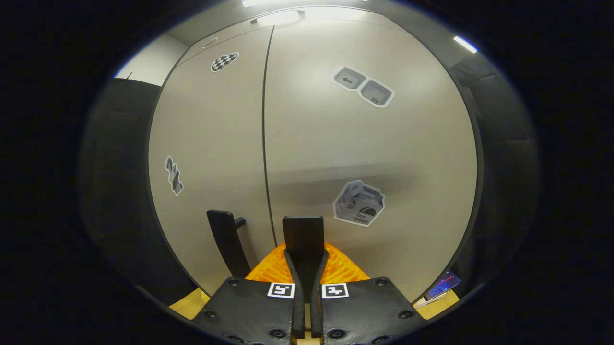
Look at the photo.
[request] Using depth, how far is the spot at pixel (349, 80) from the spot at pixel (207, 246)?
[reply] approximately 11 inches
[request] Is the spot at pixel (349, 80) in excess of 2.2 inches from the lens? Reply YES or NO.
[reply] YES
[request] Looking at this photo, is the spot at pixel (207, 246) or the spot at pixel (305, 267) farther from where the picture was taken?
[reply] the spot at pixel (207, 246)
